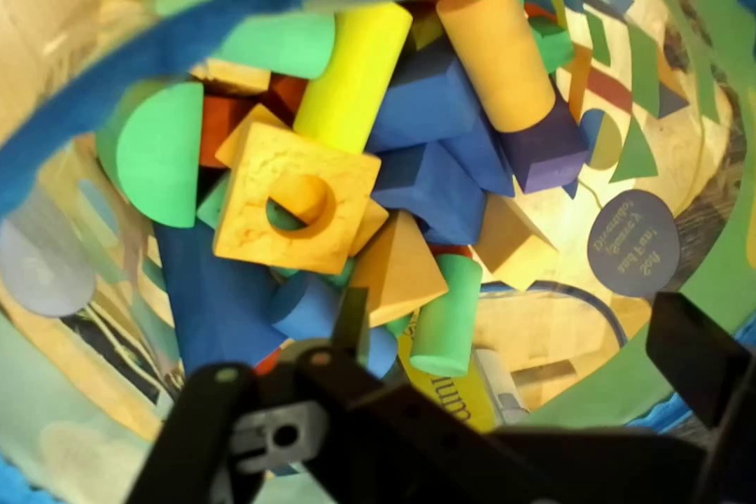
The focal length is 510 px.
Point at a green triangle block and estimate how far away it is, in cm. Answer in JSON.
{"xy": [635, 166], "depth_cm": 28.2}
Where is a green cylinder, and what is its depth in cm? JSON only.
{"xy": [446, 323], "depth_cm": 32.7}
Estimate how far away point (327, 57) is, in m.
0.246
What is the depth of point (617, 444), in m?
0.091
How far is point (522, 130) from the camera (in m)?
0.309
